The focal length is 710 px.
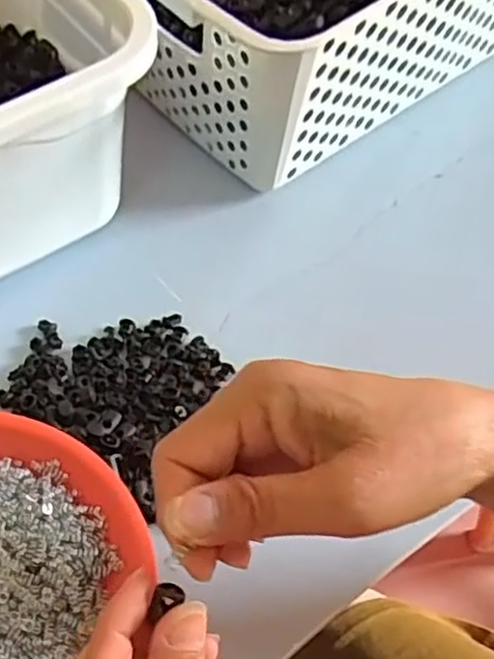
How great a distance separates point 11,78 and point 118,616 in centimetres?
38.2

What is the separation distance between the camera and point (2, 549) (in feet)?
1.033

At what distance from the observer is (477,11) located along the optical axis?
52.5cm

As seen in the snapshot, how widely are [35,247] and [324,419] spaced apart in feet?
0.918

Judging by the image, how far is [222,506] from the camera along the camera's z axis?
0.754 feet

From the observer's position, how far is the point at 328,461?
0.235 meters

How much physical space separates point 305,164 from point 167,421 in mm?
206

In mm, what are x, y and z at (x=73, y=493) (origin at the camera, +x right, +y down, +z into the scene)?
(-88, 84, 348)

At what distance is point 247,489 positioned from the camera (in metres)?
0.233

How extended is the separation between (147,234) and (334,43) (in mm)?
146

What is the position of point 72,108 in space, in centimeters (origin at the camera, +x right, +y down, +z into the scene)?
(-9.1, -10.8, 38.2)

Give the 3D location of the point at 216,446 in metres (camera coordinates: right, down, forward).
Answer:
(-0.011, 0.041, 0.243)

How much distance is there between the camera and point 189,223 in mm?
491

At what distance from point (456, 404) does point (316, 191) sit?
281 mm

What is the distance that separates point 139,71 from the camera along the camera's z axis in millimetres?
393

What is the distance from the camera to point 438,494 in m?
0.236

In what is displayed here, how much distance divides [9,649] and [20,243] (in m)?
0.258

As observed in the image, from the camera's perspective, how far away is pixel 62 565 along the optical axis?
1.046 feet
